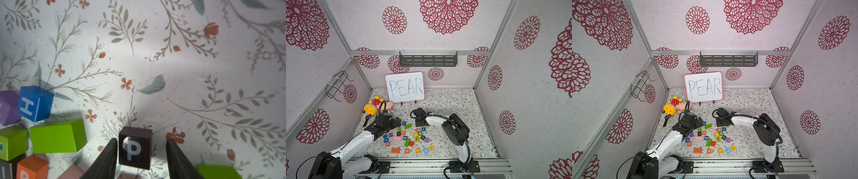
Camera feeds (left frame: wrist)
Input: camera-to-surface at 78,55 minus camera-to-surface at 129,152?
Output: Approx. 1.1 inches.
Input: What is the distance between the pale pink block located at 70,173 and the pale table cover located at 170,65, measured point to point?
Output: Approx. 6.1 inches.
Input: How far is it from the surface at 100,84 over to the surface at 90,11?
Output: Approx. 2.9 inches.
